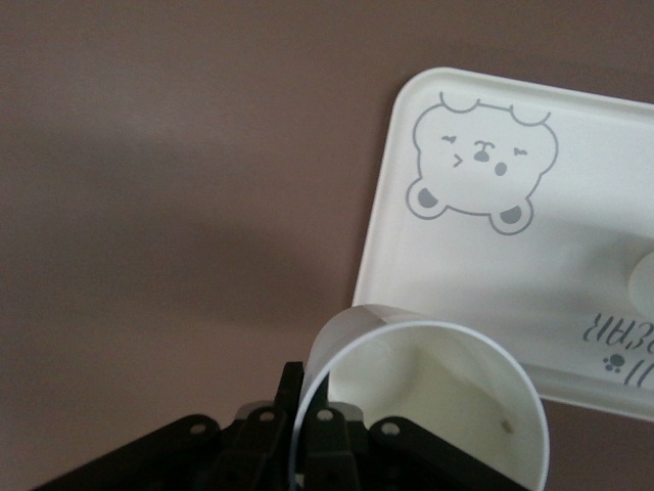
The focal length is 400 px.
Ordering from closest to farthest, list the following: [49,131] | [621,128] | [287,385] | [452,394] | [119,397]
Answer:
[287,385] < [452,394] < [621,128] < [49,131] < [119,397]

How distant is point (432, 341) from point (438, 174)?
0.444 ft

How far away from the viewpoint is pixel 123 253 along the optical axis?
1.042 ft

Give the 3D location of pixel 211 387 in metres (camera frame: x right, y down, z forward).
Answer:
(-0.101, 0.116, 0.333)

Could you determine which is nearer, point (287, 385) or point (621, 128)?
point (287, 385)

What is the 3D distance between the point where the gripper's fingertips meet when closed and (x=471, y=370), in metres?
0.077

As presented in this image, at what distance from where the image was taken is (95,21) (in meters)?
0.288

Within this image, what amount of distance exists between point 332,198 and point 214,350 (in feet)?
0.520

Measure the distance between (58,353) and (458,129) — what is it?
0.373 metres

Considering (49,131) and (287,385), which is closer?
(287,385)

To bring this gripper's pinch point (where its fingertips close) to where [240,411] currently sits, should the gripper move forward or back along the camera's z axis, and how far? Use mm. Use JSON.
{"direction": "back", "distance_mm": 38}

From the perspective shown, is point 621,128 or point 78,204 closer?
point 621,128

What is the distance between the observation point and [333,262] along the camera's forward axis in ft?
1.005

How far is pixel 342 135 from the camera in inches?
11.38

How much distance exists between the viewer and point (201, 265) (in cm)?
31.5

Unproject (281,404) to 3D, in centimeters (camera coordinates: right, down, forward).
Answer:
(-1.6, 5.1, 13.0)

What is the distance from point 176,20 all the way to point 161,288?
0.202 metres

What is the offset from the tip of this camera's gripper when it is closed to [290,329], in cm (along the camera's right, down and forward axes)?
(-2.1, 0.2, 15.5)

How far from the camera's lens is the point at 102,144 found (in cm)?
30.3

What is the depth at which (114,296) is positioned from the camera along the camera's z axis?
0.325 metres

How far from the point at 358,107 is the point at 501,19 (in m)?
0.112

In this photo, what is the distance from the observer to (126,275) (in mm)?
321

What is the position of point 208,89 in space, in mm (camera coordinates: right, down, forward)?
(-89, -118, 290)

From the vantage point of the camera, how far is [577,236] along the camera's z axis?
286 mm

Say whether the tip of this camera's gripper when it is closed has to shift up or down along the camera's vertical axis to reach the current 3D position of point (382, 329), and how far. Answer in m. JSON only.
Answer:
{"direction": "up", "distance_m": 0.037}

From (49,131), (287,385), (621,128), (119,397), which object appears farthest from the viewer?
(119,397)

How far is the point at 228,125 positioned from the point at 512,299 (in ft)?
0.819
